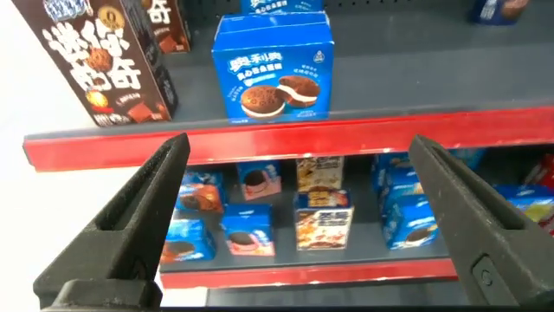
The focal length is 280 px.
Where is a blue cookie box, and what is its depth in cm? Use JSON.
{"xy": [286, 40], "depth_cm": 26.2}
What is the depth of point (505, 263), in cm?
7.0
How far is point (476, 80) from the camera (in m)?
0.346
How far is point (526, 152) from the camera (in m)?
0.697
